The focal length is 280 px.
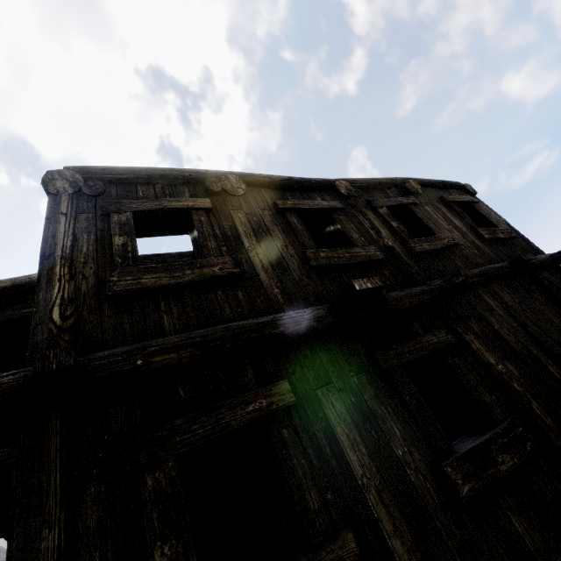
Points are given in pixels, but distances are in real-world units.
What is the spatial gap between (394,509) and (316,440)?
77 cm

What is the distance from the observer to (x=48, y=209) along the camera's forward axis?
3.11 m

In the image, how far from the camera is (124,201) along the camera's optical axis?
3.45 m

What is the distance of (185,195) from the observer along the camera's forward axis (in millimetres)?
4008

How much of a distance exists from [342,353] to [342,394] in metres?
0.45

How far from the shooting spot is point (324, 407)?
261 centimetres

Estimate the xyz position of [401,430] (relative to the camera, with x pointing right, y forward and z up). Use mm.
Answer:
(1166, 2693, -1443)

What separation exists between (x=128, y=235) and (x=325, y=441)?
293cm

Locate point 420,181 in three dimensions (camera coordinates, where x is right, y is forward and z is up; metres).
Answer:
(3.39, 6.81, 2.41)

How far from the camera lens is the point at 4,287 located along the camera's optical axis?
180 inches

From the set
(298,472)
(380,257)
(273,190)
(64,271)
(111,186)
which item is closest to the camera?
(298,472)

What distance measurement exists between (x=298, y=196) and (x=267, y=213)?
0.95m

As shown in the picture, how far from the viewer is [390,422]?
271 cm

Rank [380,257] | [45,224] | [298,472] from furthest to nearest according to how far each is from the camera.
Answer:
[380,257], [45,224], [298,472]

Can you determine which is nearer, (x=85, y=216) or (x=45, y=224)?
(x=45, y=224)

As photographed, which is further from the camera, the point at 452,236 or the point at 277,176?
the point at 452,236

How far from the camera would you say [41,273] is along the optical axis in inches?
102

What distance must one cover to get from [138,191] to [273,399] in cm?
319

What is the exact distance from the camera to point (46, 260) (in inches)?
106

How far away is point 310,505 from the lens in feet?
6.72

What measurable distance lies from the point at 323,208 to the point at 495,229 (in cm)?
439

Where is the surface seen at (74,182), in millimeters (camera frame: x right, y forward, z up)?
(-2523, 3428, 1194)

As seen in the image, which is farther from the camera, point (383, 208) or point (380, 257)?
point (383, 208)
